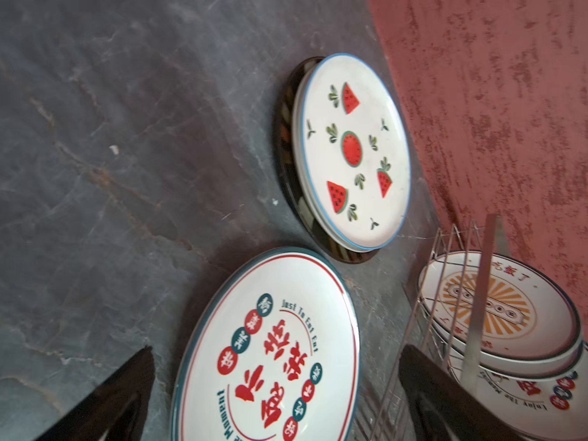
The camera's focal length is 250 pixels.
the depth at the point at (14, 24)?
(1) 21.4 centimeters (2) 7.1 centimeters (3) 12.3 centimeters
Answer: 3
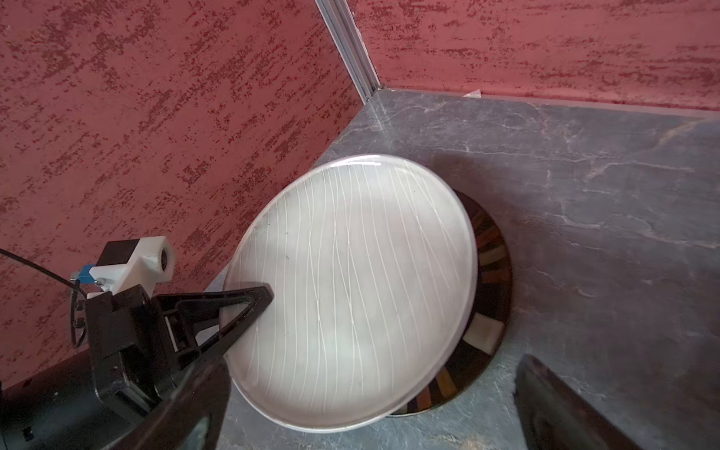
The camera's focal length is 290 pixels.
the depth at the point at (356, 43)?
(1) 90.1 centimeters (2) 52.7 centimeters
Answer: 2
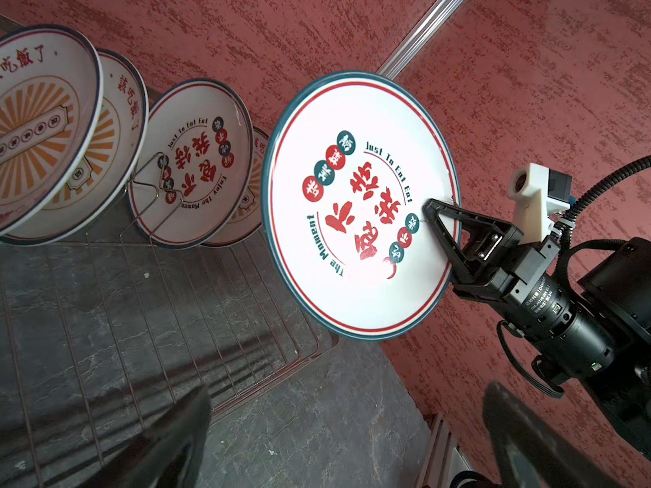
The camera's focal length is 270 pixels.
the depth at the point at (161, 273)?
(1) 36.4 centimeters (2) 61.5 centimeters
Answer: 1
